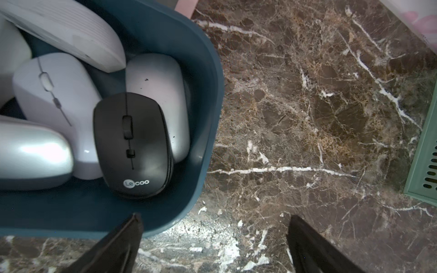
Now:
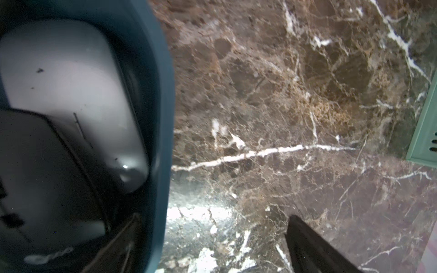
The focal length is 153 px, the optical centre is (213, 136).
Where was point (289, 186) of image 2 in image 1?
[299, 199]
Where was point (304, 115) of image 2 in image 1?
[313, 144]
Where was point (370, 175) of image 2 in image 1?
[370, 202]
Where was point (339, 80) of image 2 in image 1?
[341, 121]
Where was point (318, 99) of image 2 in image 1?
[324, 134]
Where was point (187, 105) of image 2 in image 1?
[233, 129]
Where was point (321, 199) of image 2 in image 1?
[325, 215]
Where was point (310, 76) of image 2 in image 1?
[318, 117]
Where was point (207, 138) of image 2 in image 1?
[243, 153]
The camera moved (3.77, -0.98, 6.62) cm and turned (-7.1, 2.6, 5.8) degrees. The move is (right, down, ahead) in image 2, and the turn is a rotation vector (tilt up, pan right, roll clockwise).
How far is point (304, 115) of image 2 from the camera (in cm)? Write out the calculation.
Match in image 1: (313, 144)
Lens distortion: small
Without the rotation = (313, 144) rotated by (7.1, -2.6, -5.8) degrees = (303, 115)
Disparity in x = 303 − 304 = -1 px, too small to triangulate
Depth ≈ 17.9 cm
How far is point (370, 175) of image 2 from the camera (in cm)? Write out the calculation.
Match in image 1: (370, 202)
Lens distortion: small
Without the rotation = (370, 202) rotated by (7.1, -2.6, -5.8) degrees = (355, 164)
Disparity in x = 355 − 370 = -15 px
Pixels from centre = 355 − 213 = 142 px
Depth = (focal length × move right − pixels from centre × move ahead) / disparity = (153 × 3.77 − 142 × 6.62) / (-15) = (576.81 − 940.04) / (-15) = -363.23 / (-15) = 24.2 cm
